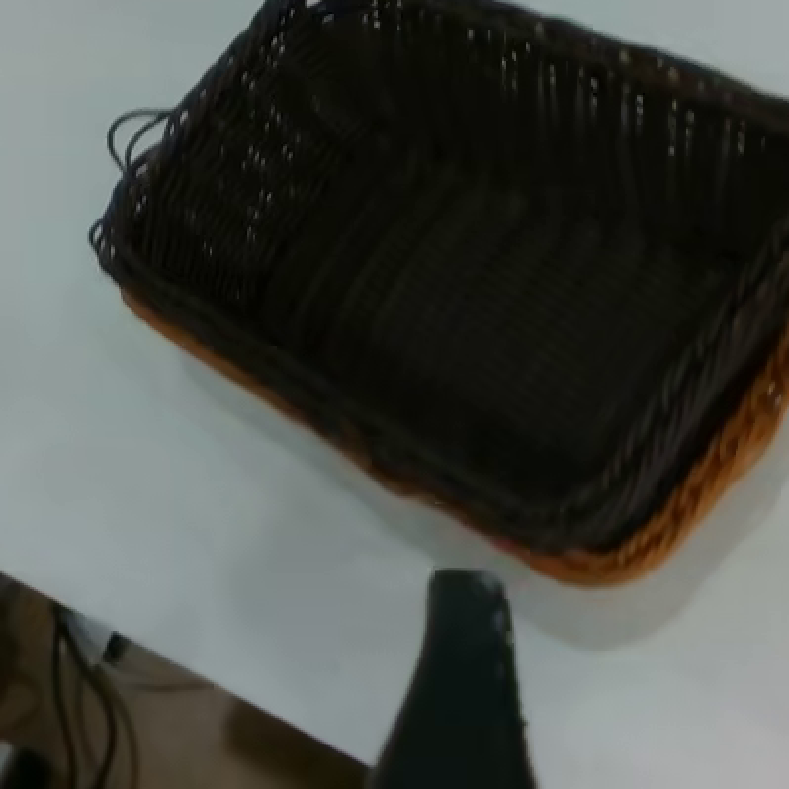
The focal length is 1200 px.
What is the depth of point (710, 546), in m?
0.550
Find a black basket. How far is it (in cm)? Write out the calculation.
Location: (499, 277)
Edges: (232, 46), (743, 392)
Size in pixels = √((743 − 232)² + (392 − 46)²) = 617 px
Physical size ≈ 29.8 cm
Distance from the camera = focal length × physical size / size in pixels = 1200 × 29.8 / 617 = 58.0 cm
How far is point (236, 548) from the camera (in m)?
0.610
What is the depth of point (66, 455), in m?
0.660
